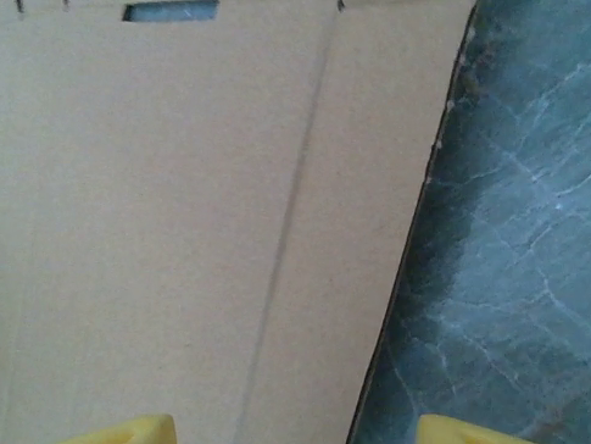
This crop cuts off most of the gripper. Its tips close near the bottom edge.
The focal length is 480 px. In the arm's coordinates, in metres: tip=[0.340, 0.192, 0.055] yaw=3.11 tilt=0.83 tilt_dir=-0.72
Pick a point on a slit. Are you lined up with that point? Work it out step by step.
Slit: at (196, 10)
Spot straight below the gripper: (390, 398)
Error right in the picture ≈ -0.073 m
Error up in the picture ≈ 0.126 m
Picture right, in the arm's axes = (cos(yaw), sin(yaw)) = (cos(3.11), sin(3.11)) = (-1.000, 0.032)
Picture up, in the arm's axes = (-sin(yaw), cos(yaw)) = (-0.032, -1.000)
Move = error right · picture right + error up · picture up = -0.073 · (-1.000, 0.032) + 0.126 · (-0.032, -1.000) = (0.069, -0.128) m
Target = tip + move = (0.340, 0.192) + (0.069, -0.128) = (0.409, 0.064) m
Distance to move = √(0.069² + (-0.128)²) = 0.145 m
Lined up (within 0.02 m)? 0.145 ≥ 0.02, so no
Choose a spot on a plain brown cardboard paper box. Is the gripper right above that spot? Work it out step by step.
Plain brown cardboard paper box: at (156, 212)
Spot straight below the gripper: (390, 398)
Error right in the picture ≈ -0.096 m
Error up in the picture ≈ 0.055 m
Picture right, in the arm's axes = (cos(yaw), sin(yaw)) = (cos(3.11), sin(3.11)) = (-1.000, 0.032)
Picture up, in the arm's axes = (-sin(yaw), cos(yaw)) = (-0.032, -1.000)
Move = error right · picture right + error up · picture up = -0.096 · (-1.000, 0.032) + 0.055 · (-0.032, -1.000) = (0.094, -0.058) m
Target = tip + move = (0.340, 0.192) + (0.094, -0.058) = (0.434, 0.134) m
Distance to move = √(0.094² + (-0.058)²) = 0.110 m
Lined up (within 0.02 m)? 0.110 ≥ 0.02, so no
